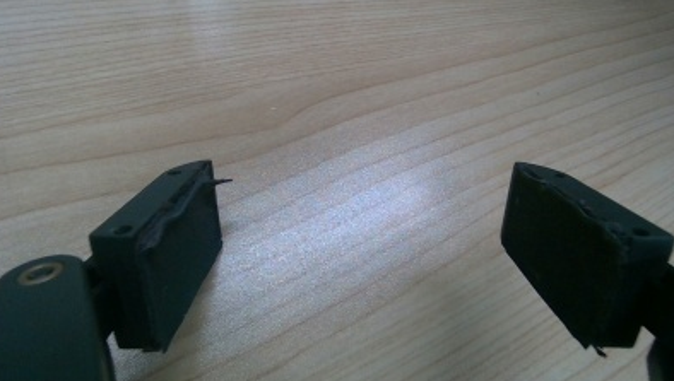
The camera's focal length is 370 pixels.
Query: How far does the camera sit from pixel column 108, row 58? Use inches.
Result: Around 4.9 inches.
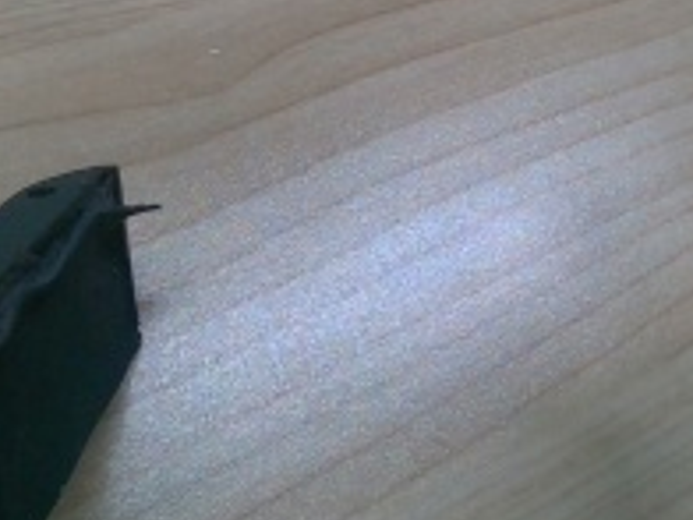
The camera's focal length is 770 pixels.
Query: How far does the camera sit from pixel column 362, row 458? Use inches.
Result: Around 4.1 inches.
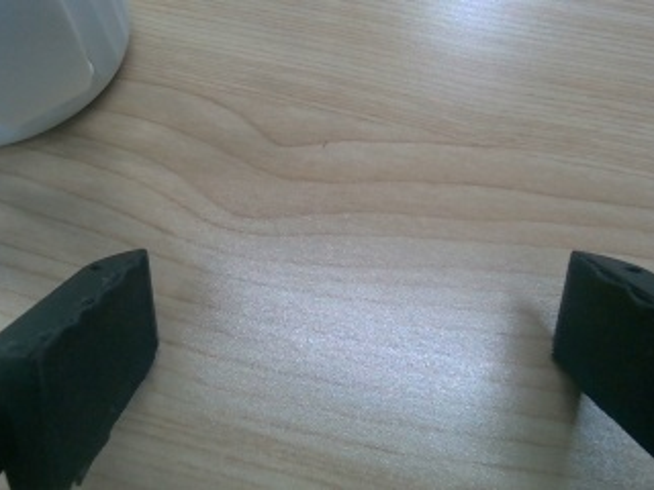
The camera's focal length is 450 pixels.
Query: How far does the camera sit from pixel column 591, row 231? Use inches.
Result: Around 4.6 inches.
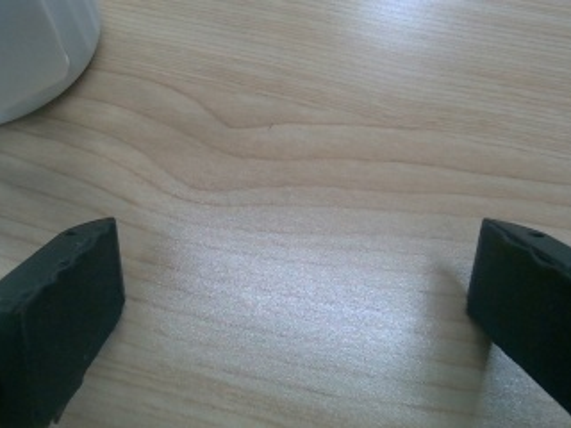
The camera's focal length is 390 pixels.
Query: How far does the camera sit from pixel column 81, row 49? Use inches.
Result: Around 4.9 inches.
